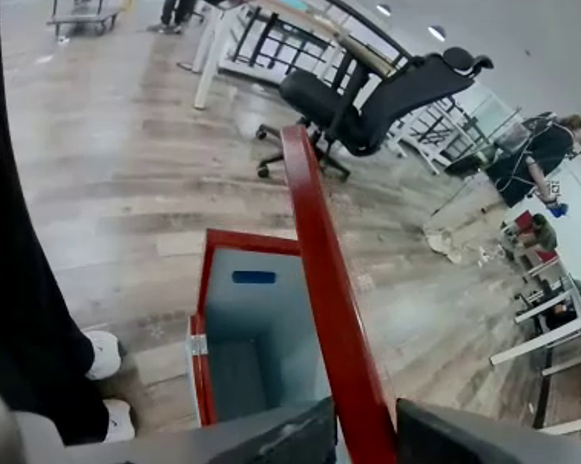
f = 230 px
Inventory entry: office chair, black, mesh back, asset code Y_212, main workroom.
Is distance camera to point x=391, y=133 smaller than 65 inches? no
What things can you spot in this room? I can see an open box with red edges, a black office chair, tables, a wheeled cart, several people and part of a gripper.
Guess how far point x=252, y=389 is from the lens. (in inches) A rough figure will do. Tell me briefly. 23 inches.
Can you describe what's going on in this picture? This is a tilted view of a bright indoor workspace with a wood-look floor, where an open box with red edges sits in the foreground close to the gripper. Someone in dark trousers and white shoes stands on the left, and a black office chair and some tables are further back. Other people can be seen around the room.
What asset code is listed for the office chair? The listed asset code is Y_212.
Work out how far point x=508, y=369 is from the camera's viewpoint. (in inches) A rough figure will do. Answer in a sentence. It's roughly 41 inches from the lens.
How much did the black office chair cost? I can't tell what the chair cost from a photo.
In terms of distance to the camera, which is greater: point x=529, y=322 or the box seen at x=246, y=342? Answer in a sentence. Point x=529, y=322 is further away.
